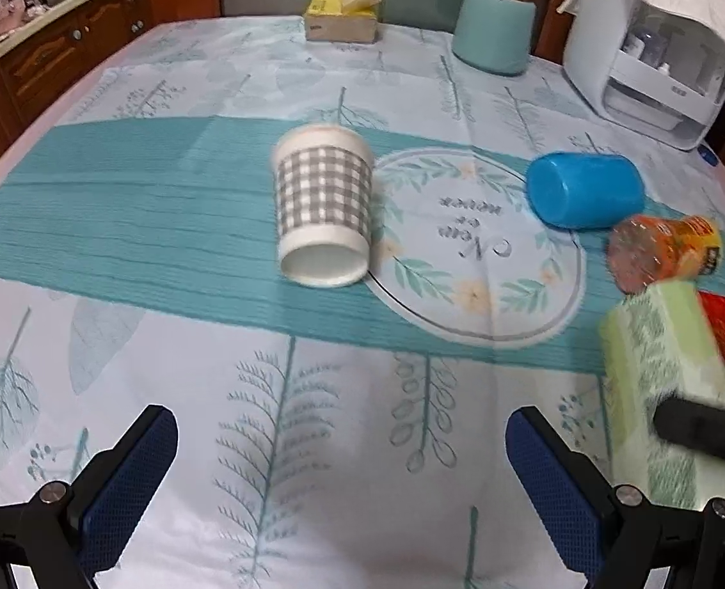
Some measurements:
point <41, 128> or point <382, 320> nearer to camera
point <382, 320>
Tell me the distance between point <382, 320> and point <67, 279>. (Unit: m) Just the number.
0.232
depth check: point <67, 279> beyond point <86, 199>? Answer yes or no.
no
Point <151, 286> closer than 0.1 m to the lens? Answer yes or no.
no
